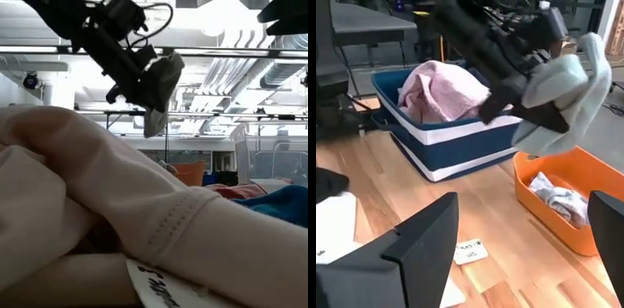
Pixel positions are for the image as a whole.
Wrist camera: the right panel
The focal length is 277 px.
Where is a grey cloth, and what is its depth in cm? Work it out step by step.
Position in the image: (561, 201)
Endpoints: (554, 209), (569, 189)
Apparent span = √((569 − 554)² + (209 − 189)²) = 25 px
True span ≈ 3.8 cm
Distance from the camera = focal length × true span / apparent span = 277 × 3.8 / 25 = 42.1 cm
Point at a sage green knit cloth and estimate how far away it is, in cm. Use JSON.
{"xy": [565, 86], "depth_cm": 27.1}
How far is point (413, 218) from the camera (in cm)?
8.0
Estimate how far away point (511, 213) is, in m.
0.478
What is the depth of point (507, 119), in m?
0.522
